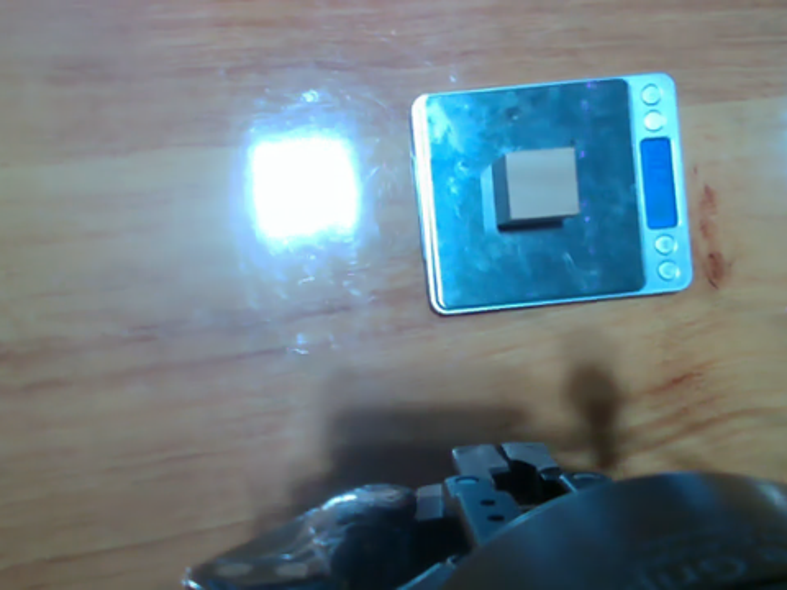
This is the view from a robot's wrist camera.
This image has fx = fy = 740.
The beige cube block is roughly 3.4 cm across.
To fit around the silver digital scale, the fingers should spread 12.7 cm.
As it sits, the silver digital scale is 4.6 cm tall.
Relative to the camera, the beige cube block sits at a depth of 32.2 cm.
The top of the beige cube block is 4.6 cm above the table.
